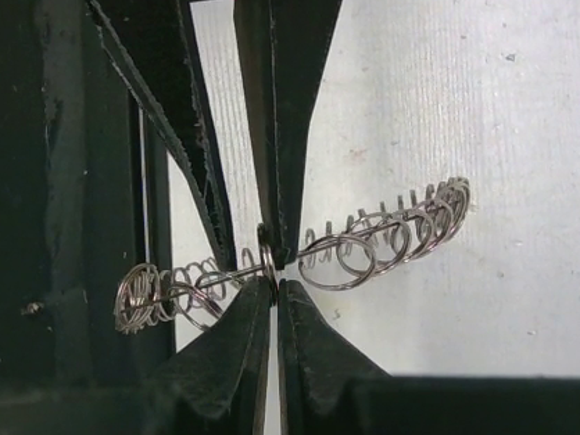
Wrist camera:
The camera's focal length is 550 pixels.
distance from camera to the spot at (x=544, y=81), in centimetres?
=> 32.9 centimetres, roughly.
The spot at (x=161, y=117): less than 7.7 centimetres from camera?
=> nope
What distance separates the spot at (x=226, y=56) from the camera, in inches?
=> Somewhere near 14.3 inches.
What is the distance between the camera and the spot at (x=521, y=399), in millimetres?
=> About 33 millimetres from the camera.
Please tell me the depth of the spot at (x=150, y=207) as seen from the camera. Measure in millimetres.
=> It's about 368 millimetres away.
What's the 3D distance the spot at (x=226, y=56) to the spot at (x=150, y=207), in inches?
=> About 4.4 inches apart.
